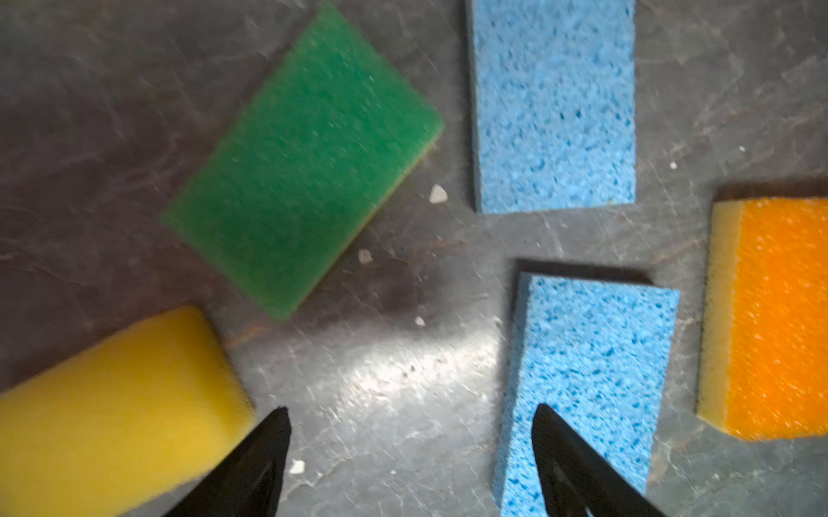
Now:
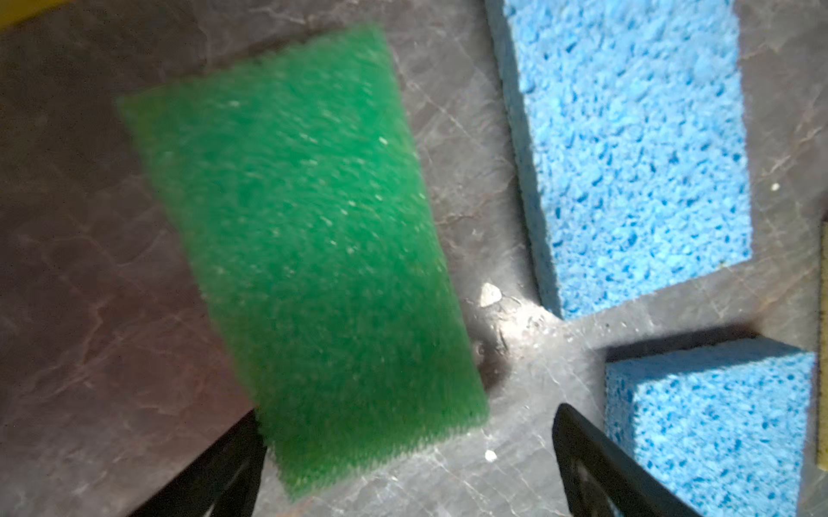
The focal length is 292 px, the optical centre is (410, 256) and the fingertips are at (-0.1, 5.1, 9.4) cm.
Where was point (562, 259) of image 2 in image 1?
[487, 166]
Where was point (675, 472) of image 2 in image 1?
[555, 358]
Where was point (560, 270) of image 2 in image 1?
[484, 174]
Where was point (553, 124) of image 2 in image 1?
[492, 70]
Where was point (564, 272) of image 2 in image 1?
[487, 176]
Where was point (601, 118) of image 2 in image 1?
[527, 73]
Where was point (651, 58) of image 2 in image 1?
[568, 40]
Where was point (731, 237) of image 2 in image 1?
[618, 182]
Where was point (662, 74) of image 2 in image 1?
[575, 52]
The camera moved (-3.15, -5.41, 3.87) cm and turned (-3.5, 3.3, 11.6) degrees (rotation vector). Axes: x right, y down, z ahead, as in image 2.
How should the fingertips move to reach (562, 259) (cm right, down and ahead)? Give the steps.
Same point in image 1: (487, 166)
Lens distortion: small
Corrected for the turn = (487, 166) rotated by (3.5, -3.3, -11.6) degrees = (449, 135)
Parallax in y = 135 - 259 = -124 px
Pixels from centre = 135 - 256 = -121 px
Depth = (focal length × move down - pixels from centre × move ahead) / parallax = (292 × (-5.41) - (-121) × 3.87) / (-124) = (-1579.72 - (-468.27)) / (-124) = -1111.45 / (-124) = 9.0 cm
Right of the camera = (x - centre x) × depth / focal length = (562 - 410) × 9.0 / 292 = 4.7 cm
Down from the camera = (y - centre y) × depth / focal length = (259 - 256) × 9.0 / 292 = 0.1 cm
Offset = (right, down, depth) - fingertips = (4.7, 0.1, 9.0) - (-0.1, 5.1, 9.4) = (4.8, -5.0, -0.4) cm
Is that point where the fingertips would close? no
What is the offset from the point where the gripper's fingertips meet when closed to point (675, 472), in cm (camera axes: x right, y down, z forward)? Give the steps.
Same point in image 1: (555, 358)
Lens distortion: small
Corrected for the turn = (555, 358) rotated by (3.5, -3.3, -11.6) degrees = (547, 308)
Parallax in y = 308 - 472 = -164 px
Pixels from centre = 308 - 256 = 52 px
Depth = (focal length × move down - pixels from centre × move ahead) / parallax = (292 × (-5.41) - 52 × 3.87) / (-164) = (-1579.72 - 201.24) / (-164) = -1780.96 / (-164) = 10.9 cm
Right of the camera ≈ 9.9 cm
Down from the camera ≈ 7.6 cm
Offset = (right, down, depth) - fingertips = (9.9, 7.6, 10.9) - (-0.1, 5.1, 9.4) = (10.0, 2.5, 1.5) cm
Is that point where the fingertips would close? no
